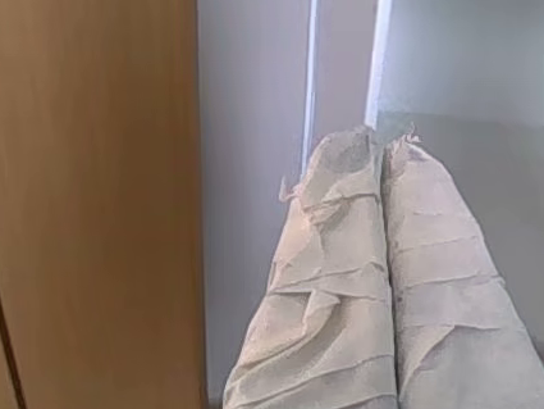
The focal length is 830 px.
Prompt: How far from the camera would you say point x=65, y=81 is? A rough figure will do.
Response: 51cm.

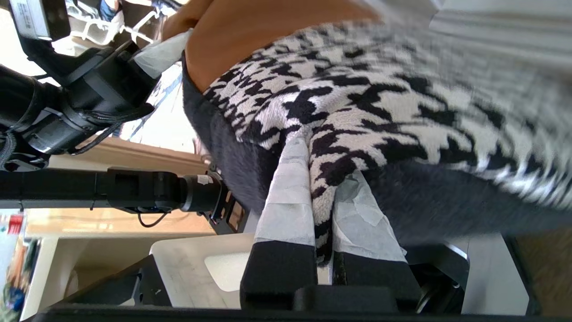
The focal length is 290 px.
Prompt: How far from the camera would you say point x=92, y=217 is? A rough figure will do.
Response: 129cm.

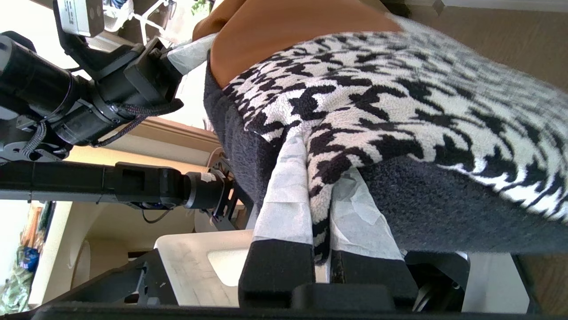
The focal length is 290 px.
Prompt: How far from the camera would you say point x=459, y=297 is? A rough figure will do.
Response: 56cm.

